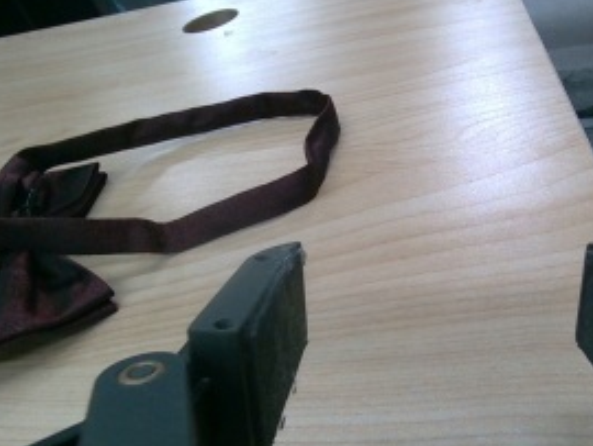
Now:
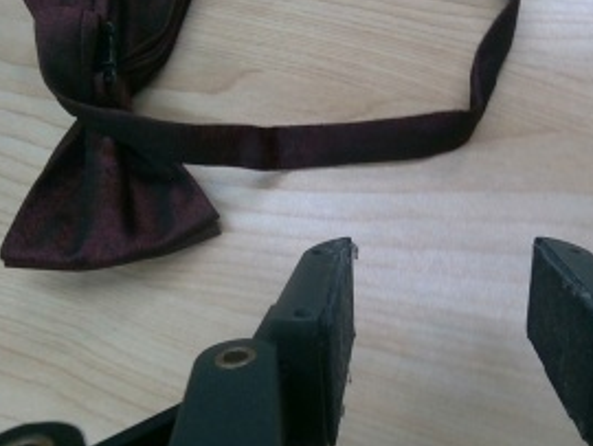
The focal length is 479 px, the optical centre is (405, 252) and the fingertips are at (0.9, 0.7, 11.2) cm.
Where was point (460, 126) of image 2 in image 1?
[307, 182]
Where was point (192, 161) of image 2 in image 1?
[88, 252]
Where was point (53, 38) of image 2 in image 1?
out of view
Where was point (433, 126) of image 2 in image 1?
[287, 184]
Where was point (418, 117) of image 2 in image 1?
[274, 182]
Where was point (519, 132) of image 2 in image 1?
[353, 181]
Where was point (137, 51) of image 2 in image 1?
[56, 210]
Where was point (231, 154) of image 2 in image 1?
[121, 241]
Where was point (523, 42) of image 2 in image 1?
[346, 136]
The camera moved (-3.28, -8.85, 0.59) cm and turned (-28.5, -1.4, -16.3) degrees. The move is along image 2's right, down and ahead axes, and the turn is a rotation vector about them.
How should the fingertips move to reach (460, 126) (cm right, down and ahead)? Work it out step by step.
Same point in image 1: (307, 182)
Lens distortion: small
Without the rotation = (307, 182) rotated by (28.5, 1.4, 16.3) degrees = (365, -135)
Shift in y = -135 − 126 = -261 px
Pixels from centre = -135 − 252 = -387 px
Depth = (focal length × move down − pixels from centre × move ahead) / shift = (479 × (-8.85) − (-387) × 0.59) / (-261) = (-4239.15 − (-228.33)) / (-261) = -4010.82 / (-261) = 15.4 cm
Right of the camera = (x − centre x) × depth / focal length = (460 − 405) × 15.4 / 479 = 1.8 cm
Down from the camera = (y − centre y) × depth / focal length = (126 − 252) × 15.4 / 479 = -4.1 cm
From the fingertips = (right, down, depth) − fingertips = (1.8, -4.1, 15.4) − (0.9, 0.7, 11.2) = (0.9, -4.8, 4.2) cm
Between the fingers? no
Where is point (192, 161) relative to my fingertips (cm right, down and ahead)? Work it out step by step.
Same point in image 1: (88, 252)
Lens distortion: small
Without the rotation = (88, 252) rotated by (28.5, 1.4, 16.3) degrees = (98, -114)
Shift in y = -114 − 161 = -275 px
Pixels from centre = -114 − 252 = -366 px
Depth = (focal length × move down − pixels from centre × move ahead) / shift = (479 × (-8.85) − (-366) × 0.59) / (-275) = (-4239.15 − (-215.94)) / (-275) = -4023.21 / (-275) = 14.6 cm
Right of the camera = (x − centre x) × depth / focal length = (192 − 405) × 14.6 / 479 = -6.5 cm
Down from the camera = (y − centre y) × depth / focal length = (161 − 252) × 14.6 / 479 = -2.8 cm
From the fingertips = (right, down, depth) − fingertips = (-6.5, -2.8, 14.6) − (0.9, 0.7, 11.2) = (-7.4, -3.5, 3.4) cm
Between the fingers? no
